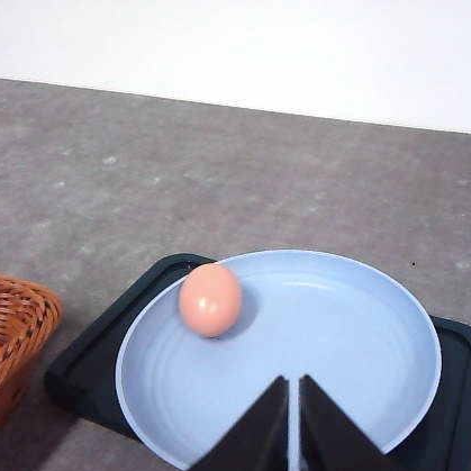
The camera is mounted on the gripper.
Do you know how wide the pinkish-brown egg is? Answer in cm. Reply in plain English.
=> The real width of the pinkish-brown egg is roughly 4.2 centimeters.
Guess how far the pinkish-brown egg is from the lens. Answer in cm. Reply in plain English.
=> The image puts the pinkish-brown egg at a depth of 33.9 centimeters.
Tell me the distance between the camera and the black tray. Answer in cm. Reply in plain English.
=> From the lens, the black tray is about 28.7 centimeters away.
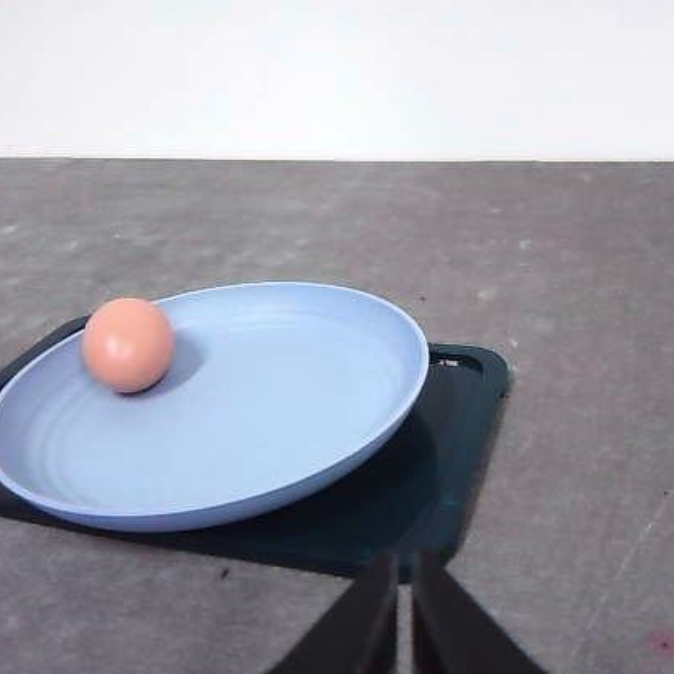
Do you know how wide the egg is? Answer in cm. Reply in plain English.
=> The real width of the egg is roughly 4.3 centimeters.
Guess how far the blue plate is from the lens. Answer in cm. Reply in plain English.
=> The image puts the blue plate at a depth of 37.9 centimeters.
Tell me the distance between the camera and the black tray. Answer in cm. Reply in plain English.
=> From the lens, the black tray is about 30.2 centimeters away.
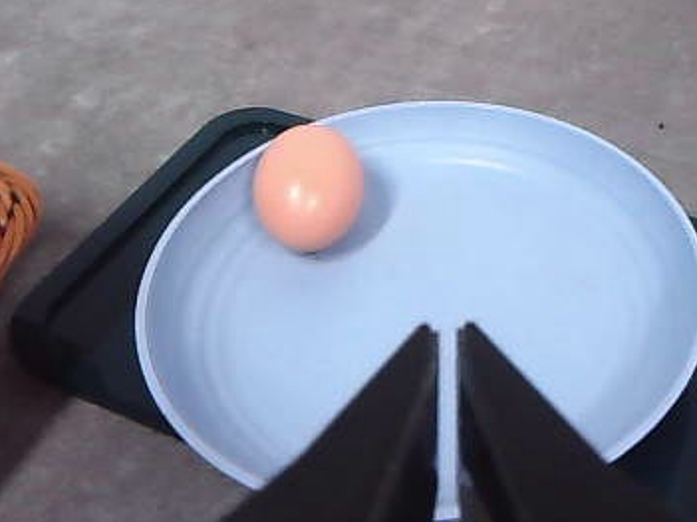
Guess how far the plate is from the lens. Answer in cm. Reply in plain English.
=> The image puts the plate at a depth of 36.6 centimeters.
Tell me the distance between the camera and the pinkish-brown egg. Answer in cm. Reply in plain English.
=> From the lens, the pinkish-brown egg is about 34.0 centimeters away.
